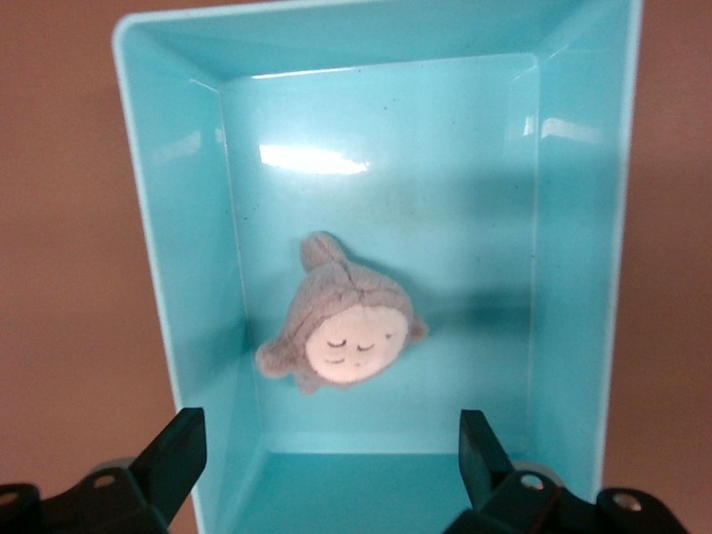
(1) The spot at <10, 229> to the spot at <422, 472>, how far (centimeters)? Reply in plain English.
Solution: The Euclidean distance from the spot at <10, 229> to the spot at <422, 472> measures 38.0 centimetres.
(2) Quick one: the spot at <10, 229> nearer the lens than the spot at <348, 27>?
Solution: no
(3) What is the distance between the camera and the spot at <412, 312> (centimeters)? Reply in plain English.
Solution: The camera is separated from the spot at <412, 312> by 28.8 centimetres.
(4) What is the true 3D distance from the spot at <412, 312> to the spot at <275, 505> (centimeters)? Reply in plain English.
Solution: In the real scene, the spot at <412, 312> and the spot at <275, 505> are separated by 17.6 centimetres, point to point.
(5) For this image, determine the depth of the spot at <275, 505>. In centimeters, please. Reply in plain English.
Solution: The spot at <275, 505> has a depth from the camera of 31.5 centimetres.
